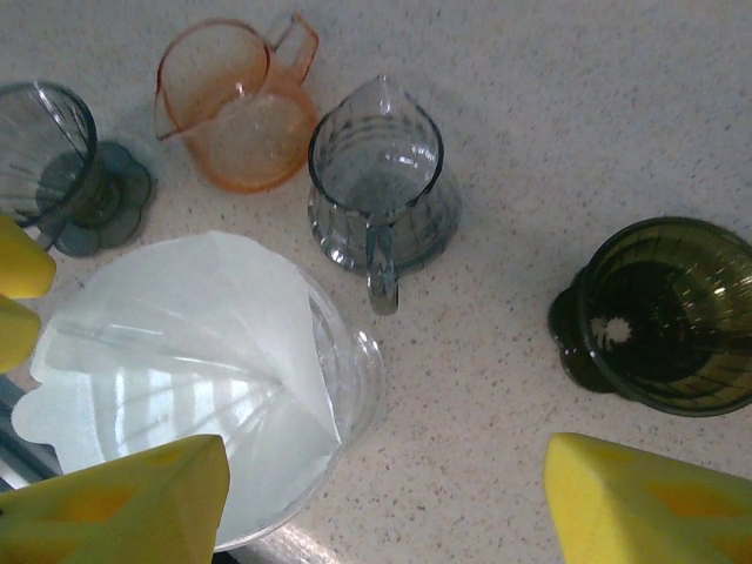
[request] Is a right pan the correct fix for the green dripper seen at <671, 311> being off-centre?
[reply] yes
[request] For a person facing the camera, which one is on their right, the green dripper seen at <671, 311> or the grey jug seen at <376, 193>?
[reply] the grey jug
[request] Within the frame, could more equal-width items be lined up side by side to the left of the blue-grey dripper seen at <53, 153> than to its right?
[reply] no
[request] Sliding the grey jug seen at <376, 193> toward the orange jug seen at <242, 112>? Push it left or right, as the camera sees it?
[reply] left
